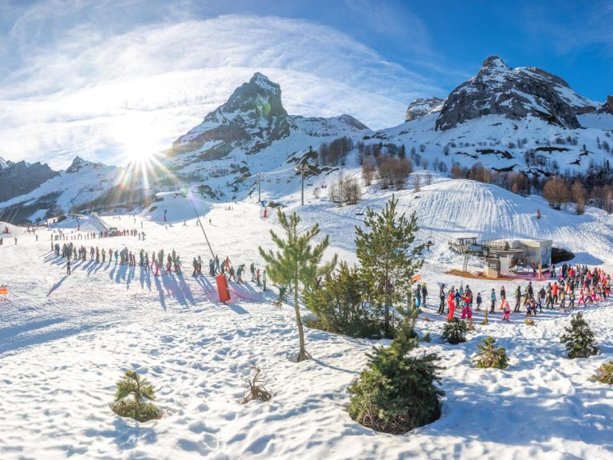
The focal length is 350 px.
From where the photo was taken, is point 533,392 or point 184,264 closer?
point 533,392

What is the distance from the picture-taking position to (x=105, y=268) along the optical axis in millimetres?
30169

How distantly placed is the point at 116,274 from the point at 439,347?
25292mm

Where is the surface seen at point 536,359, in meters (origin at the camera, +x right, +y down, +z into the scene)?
(7.09, 3.99, 10.87)

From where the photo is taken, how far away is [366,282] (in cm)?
1535

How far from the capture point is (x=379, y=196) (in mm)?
70250

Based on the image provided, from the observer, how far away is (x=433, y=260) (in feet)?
134

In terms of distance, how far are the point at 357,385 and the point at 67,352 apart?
10.8 metres

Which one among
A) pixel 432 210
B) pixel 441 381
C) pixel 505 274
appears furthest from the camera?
pixel 432 210

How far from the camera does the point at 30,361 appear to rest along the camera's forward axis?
11424mm

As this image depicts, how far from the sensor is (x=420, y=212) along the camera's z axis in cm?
5678

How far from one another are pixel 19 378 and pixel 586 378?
579 inches

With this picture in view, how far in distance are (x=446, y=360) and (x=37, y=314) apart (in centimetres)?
2088

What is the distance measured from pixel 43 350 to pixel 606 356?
18920 millimetres

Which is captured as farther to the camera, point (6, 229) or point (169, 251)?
point (6, 229)

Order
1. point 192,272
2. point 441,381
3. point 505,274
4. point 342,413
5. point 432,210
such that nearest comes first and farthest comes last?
point 342,413
point 441,381
point 192,272
point 505,274
point 432,210

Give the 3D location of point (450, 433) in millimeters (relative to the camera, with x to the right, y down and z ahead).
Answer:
(2788, 3947, 6830)

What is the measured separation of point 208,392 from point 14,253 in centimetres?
3904

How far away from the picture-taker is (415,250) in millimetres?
14944

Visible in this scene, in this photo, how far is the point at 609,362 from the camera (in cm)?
897

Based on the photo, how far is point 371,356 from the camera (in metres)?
8.34

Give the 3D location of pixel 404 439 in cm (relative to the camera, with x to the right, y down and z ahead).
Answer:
(186, 396, 663)
